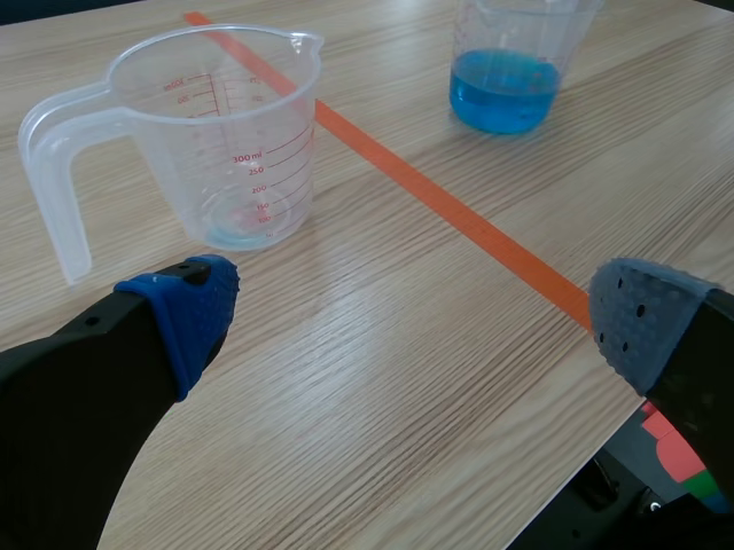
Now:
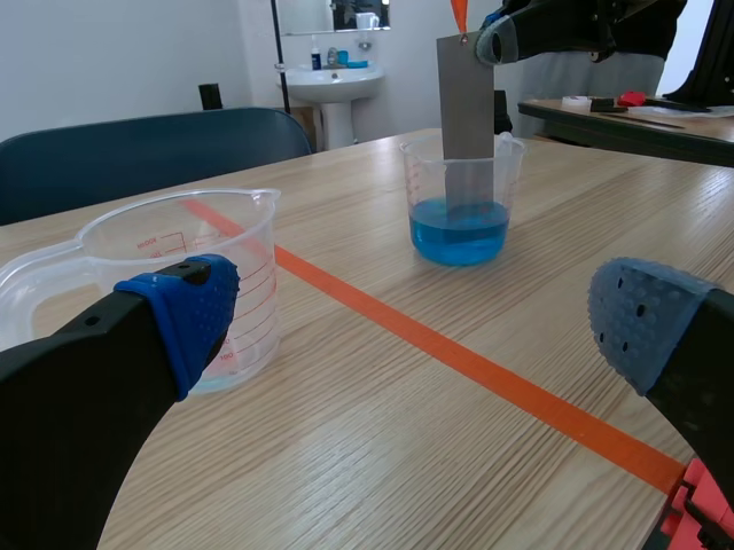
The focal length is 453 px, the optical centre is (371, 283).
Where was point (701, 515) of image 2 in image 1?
hidden
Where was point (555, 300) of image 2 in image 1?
[591, 184]
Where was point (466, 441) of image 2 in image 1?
[487, 320]
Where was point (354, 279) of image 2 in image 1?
[386, 137]
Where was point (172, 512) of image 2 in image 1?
[221, 360]
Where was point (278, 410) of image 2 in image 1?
[311, 273]
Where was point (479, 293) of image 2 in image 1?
[515, 168]
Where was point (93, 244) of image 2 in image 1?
[121, 88]
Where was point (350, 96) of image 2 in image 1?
out of view
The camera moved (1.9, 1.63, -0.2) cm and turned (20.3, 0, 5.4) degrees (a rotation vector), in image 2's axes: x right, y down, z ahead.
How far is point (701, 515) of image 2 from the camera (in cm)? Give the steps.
Match in image 1: hidden, so can't triangulate
Depth by eye ~ 16.0 cm
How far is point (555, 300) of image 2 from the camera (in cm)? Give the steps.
Match in image 1: (591, 184)
Lens distortion: small
Without the rotation = (591, 184) rotated by (-20.3, 0, -5.4) degrees = (584, 326)
Disparity in x = 584 - 555 = 29 px
Pixels from centre = 584 - 371 = 213 px
Depth = (focal length * move right - pixels from centre * move ahead) / disparity = (453 * 1.9 - 213 * (-0.2)) / 29 = (860.7 - (-42.6)) / 29 = 903.3 / 29 = 31.1 cm
